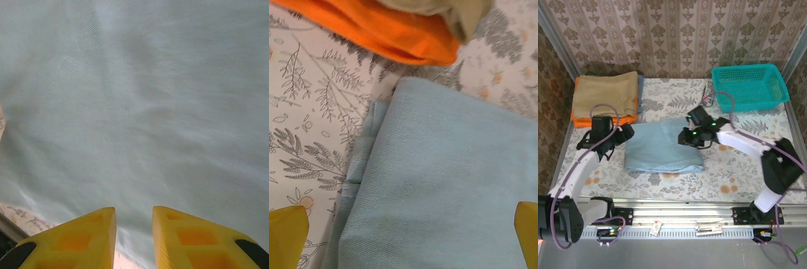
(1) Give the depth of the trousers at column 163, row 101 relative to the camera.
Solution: Depth: 168 millimetres.
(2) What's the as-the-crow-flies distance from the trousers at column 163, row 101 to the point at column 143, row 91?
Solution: Roughly 19 millimetres in a straight line.
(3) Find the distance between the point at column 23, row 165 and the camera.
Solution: It's about 270 millimetres away.
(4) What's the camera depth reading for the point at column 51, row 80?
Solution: That's 227 millimetres.
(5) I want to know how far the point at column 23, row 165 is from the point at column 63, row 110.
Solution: That's roughly 101 millimetres.
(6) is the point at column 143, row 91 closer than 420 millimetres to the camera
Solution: yes
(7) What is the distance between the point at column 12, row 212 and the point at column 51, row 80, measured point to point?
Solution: Roughly 280 millimetres in a straight line.
